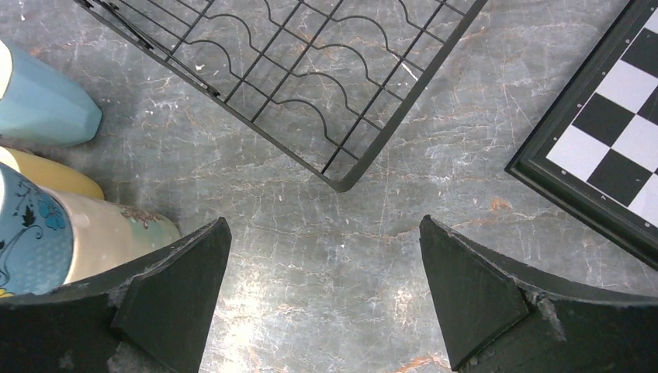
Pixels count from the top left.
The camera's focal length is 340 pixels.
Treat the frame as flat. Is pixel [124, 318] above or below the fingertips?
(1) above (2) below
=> (2)
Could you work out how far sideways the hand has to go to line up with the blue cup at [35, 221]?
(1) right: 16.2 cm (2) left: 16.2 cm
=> (2)
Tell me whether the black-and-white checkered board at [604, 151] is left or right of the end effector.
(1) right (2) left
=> (1)
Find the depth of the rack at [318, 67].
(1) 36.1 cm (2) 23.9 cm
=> (1)
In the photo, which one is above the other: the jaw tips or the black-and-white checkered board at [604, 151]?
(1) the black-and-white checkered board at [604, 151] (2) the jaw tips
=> (1)
